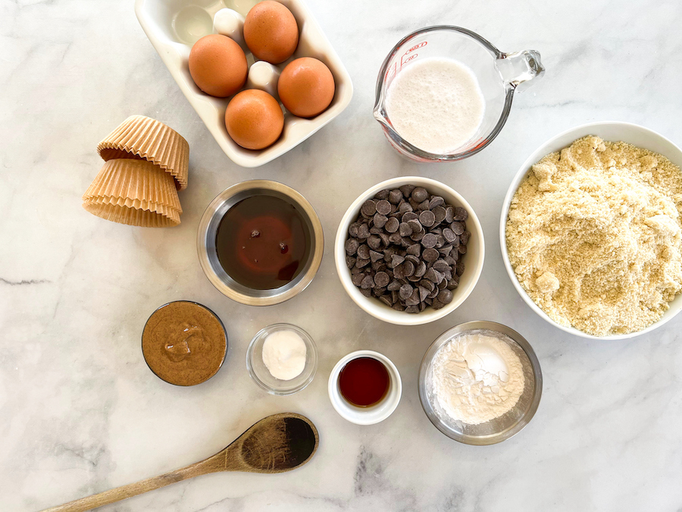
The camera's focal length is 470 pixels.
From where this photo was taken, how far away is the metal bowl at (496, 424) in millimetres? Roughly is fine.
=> 361 mm.
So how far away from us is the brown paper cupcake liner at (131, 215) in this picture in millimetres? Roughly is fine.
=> 356 mm.
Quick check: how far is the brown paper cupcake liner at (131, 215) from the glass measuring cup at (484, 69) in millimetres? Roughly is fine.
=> 284 mm.
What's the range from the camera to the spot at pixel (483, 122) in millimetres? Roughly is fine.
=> 343 mm.
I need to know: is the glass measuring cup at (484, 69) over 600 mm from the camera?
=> No.
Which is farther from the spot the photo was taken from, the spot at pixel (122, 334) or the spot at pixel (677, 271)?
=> The spot at pixel (122, 334).
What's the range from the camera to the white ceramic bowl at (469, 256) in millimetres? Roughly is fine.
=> 338 mm.
